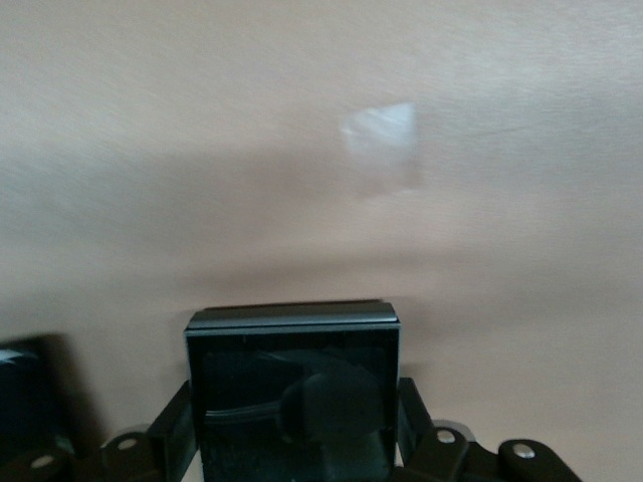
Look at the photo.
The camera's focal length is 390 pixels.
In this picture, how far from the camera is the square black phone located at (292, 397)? 13.3 centimetres
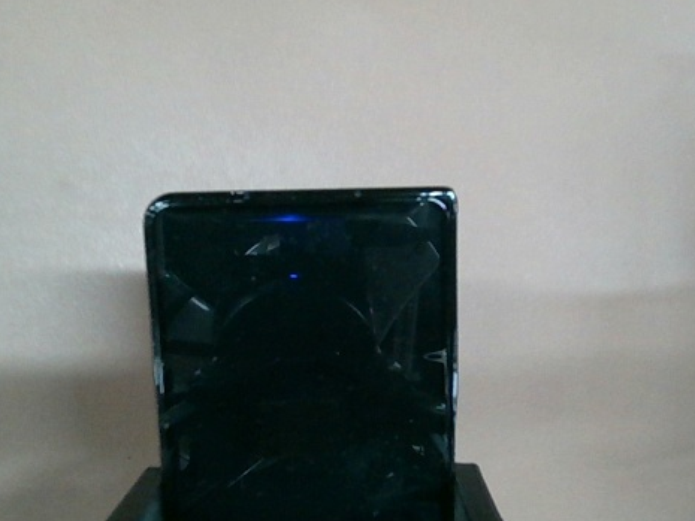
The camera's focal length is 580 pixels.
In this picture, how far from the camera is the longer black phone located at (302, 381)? 13.2 centimetres
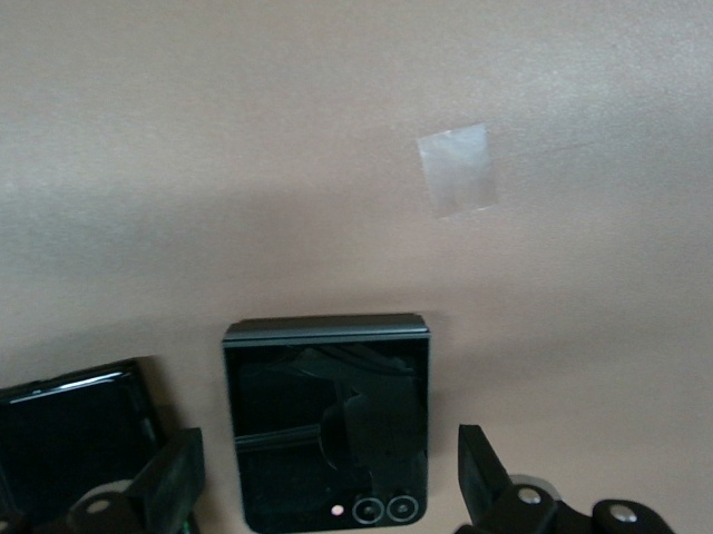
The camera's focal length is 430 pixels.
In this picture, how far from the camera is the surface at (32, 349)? 15.7 centimetres
